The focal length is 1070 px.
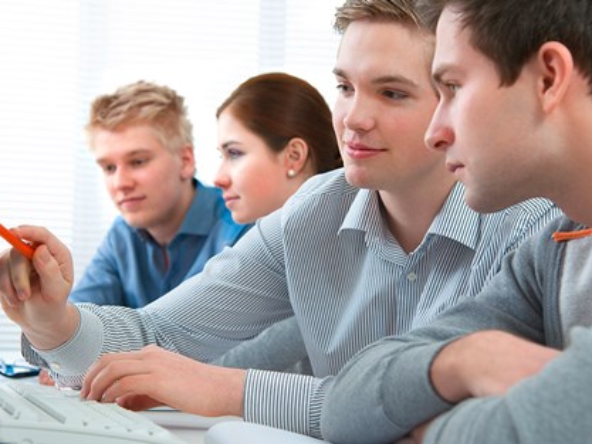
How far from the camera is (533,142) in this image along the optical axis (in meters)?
1.02

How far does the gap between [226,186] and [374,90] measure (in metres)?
1.39

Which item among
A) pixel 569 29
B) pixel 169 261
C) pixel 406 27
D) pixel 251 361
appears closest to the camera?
pixel 569 29

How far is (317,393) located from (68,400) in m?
0.28

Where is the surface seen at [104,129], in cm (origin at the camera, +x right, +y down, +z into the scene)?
(-62, -30, 349)

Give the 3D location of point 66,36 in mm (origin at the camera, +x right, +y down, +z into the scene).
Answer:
(-989, -799, 4618)

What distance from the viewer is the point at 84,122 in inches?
183

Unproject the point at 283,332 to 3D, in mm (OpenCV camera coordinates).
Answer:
(-24, 208, 2020)

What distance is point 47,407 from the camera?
1.05 m

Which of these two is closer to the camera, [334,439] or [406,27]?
[334,439]

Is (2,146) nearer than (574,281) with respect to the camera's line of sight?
No

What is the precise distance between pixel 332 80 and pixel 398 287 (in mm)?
3354

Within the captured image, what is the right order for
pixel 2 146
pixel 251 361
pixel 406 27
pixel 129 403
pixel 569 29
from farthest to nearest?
1. pixel 2 146
2. pixel 251 361
3. pixel 406 27
4. pixel 129 403
5. pixel 569 29

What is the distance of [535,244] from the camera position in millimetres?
1184

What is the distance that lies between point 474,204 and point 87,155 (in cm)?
372

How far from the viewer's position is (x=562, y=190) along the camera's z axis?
3.41 ft

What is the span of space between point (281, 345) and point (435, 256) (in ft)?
1.75

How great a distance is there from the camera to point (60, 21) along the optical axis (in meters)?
4.62

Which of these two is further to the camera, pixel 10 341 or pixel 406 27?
pixel 10 341

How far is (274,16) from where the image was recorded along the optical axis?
4.80 meters

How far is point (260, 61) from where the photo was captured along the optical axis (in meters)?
4.76

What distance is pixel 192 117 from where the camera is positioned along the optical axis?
185 inches

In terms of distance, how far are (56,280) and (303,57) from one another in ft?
11.4
